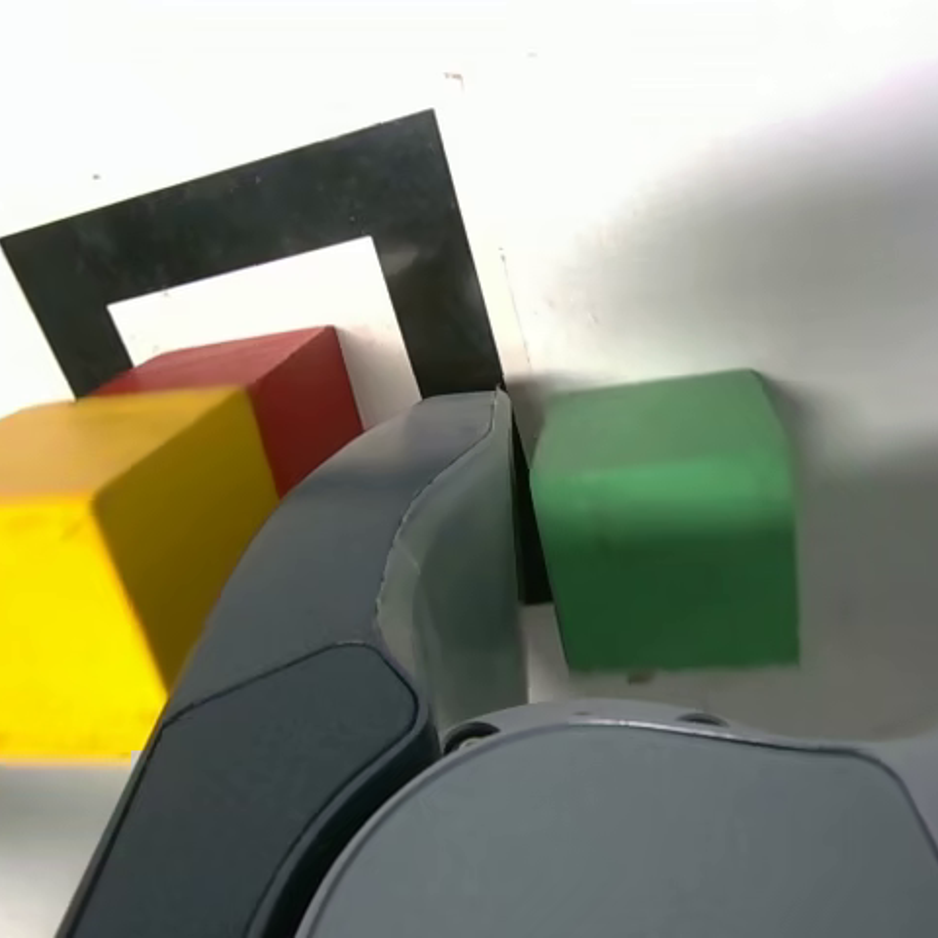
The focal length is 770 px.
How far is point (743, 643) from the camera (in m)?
0.126
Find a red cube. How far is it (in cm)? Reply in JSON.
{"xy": [292, 372], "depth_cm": 13.6}
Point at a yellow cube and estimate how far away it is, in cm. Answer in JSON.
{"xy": [61, 548], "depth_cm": 8.7}
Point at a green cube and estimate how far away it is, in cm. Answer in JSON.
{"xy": [665, 477], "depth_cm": 11.7}
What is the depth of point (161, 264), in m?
0.156
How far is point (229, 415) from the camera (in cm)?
11.4
